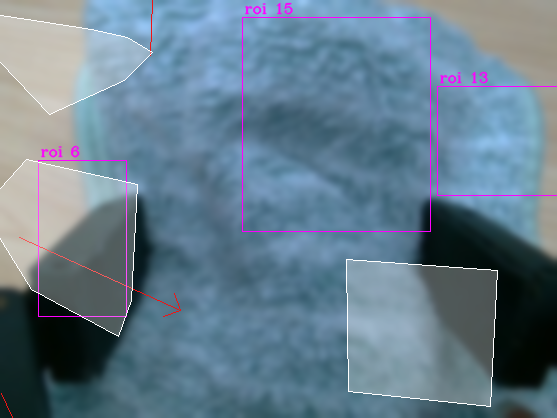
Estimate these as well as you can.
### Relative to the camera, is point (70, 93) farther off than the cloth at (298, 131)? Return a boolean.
true

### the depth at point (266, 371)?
7.6 centimetres

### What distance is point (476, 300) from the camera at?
7.6 centimetres

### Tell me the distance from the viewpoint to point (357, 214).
9.2 centimetres

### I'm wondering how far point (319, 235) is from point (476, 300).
3.3 centimetres

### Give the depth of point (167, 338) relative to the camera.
8.0 centimetres

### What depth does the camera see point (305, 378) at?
7.6 centimetres

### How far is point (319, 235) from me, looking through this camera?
8.5 centimetres

